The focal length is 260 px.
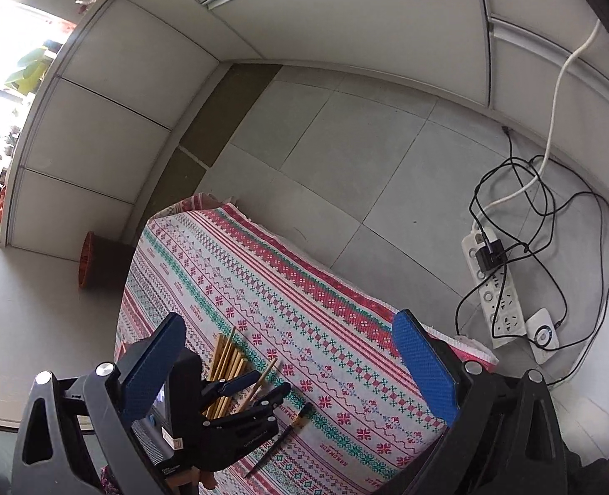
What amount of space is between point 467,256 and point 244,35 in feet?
2.806

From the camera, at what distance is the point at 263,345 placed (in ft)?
0.968

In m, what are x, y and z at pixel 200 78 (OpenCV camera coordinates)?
(-0.465, -0.774, 0.912)

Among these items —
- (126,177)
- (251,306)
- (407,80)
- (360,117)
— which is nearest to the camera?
(251,306)

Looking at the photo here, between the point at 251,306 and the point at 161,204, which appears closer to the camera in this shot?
the point at 251,306

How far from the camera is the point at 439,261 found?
440mm

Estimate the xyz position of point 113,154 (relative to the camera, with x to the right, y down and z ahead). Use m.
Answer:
(-0.824, -0.404, 0.833)

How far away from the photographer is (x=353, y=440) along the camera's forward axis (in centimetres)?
21.1

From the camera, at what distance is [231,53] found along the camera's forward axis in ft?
2.551

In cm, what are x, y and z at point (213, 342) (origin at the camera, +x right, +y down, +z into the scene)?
(-13.1, 14.0, 33.8)

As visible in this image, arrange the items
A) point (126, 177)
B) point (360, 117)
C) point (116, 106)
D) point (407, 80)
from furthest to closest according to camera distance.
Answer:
1. point (126, 177)
2. point (116, 106)
3. point (360, 117)
4. point (407, 80)

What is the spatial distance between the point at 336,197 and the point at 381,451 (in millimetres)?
506

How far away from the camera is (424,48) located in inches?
12.26

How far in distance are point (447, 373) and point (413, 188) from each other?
48.8 cm

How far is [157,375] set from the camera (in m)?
0.075

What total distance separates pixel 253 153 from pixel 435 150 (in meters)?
0.535

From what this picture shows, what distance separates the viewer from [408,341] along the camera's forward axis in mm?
96

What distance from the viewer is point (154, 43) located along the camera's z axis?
0.657 m

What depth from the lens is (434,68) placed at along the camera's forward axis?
1.138 feet

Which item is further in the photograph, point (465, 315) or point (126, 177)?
point (126, 177)

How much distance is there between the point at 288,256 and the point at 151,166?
104.8cm

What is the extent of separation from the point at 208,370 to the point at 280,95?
0.818 metres
